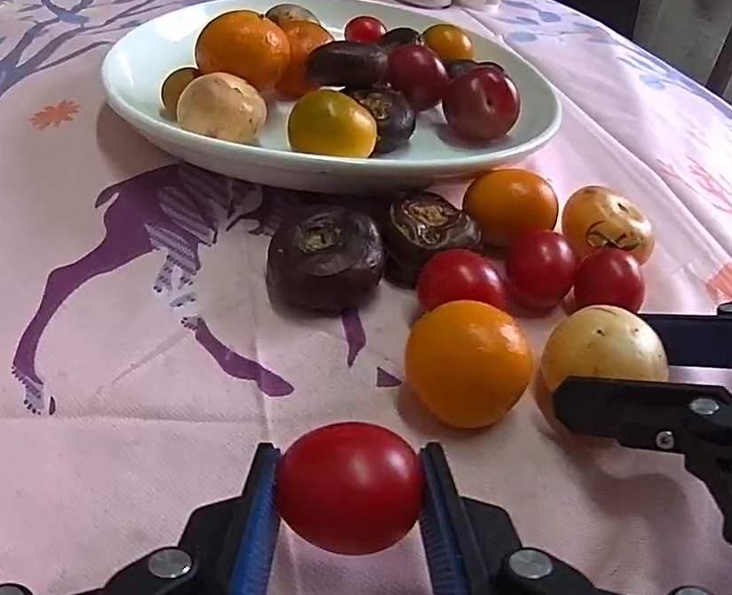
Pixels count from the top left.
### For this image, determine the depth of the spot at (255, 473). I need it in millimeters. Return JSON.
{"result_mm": 105}

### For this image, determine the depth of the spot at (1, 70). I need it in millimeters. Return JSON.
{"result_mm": 327}

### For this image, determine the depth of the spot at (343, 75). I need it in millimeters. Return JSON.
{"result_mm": 253}

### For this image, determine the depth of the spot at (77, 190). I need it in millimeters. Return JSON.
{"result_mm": 226}

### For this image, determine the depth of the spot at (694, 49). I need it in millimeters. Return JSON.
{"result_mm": 1357}

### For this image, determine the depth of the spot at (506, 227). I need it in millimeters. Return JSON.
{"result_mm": 215}

